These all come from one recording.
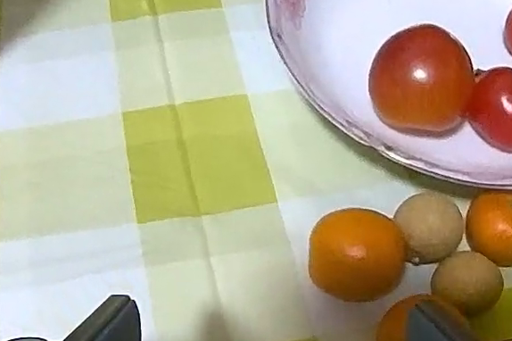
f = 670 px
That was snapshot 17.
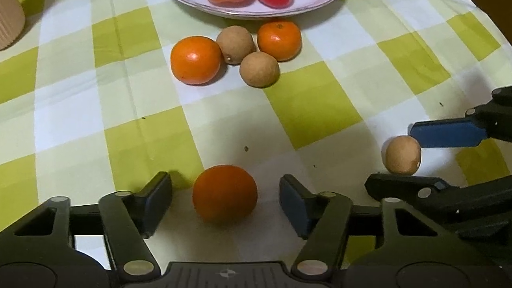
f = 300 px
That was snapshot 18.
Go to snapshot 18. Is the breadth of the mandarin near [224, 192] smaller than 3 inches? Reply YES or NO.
YES
